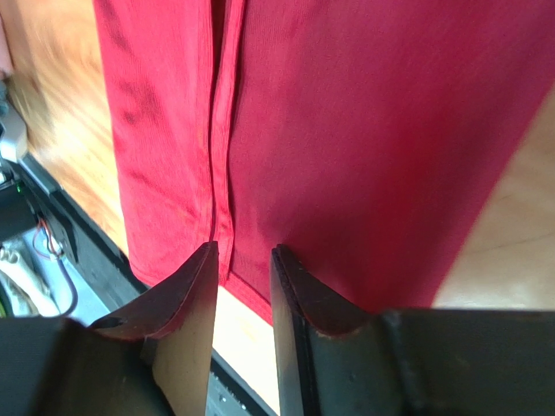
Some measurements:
(1) depth of point (x=22, y=306)
Roughly is fine. Tell me briefly.
Solution: The depth at point (x=22, y=306) is 86 centimeters.
(2) How far is point (x=2, y=97) from where the picture was taken? Roughly is fine. Tell me briefly.
Solution: Point (x=2, y=97) appears at a camera distance of 32 centimeters.
(3) Is point (x=493, y=81) nearer than 6 centimeters to the camera or not?
Solution: no
(4) Figure out the depth difference between point (x=268, y=304) and the closer point (x=483, y=69)
Roughly is fine. Answer in a sentence.
Solution: Compared with point (x=483, y=69), point (x=268, y=304) is farther from the lens by 9 centimeters.
